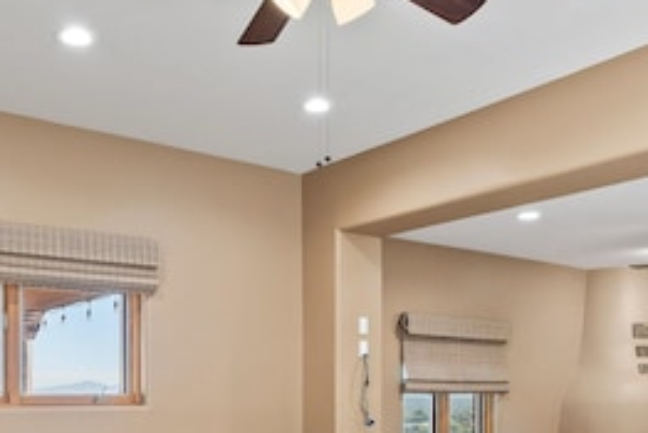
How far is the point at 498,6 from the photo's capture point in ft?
11.0

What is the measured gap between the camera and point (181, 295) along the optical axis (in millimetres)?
4949

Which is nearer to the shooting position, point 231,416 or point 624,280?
point 231,416

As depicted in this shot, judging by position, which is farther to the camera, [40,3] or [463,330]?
[463,330]

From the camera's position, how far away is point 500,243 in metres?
6.96

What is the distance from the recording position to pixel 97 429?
442cm

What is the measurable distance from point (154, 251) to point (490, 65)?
90.0 inches

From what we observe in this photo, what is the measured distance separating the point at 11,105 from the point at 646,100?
3.28m

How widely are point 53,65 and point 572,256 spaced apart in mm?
5412

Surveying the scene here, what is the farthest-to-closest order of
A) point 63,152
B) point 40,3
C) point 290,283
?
point 290,283 > point 63,152 > point 40,3

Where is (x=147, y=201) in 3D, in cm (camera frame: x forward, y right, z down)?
(492, -115, -8)

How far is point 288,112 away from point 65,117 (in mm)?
1314

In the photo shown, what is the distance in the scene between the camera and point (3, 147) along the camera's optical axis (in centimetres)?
440

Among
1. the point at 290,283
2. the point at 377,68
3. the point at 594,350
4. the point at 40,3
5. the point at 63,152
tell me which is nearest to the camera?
the point at 40,3

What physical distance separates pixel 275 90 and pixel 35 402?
2255 mm

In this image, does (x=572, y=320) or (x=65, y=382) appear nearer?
(x=65, y=382)

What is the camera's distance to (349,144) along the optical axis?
505 centimetres

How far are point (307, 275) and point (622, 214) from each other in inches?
92.2

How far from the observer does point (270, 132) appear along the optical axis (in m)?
4.82

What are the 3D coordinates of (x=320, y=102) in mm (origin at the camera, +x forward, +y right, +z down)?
(4337, -33, -600)

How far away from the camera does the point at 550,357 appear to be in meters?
7.91

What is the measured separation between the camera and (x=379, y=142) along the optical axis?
502 centimetres

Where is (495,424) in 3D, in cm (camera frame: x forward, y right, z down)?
(728, 166, 203)
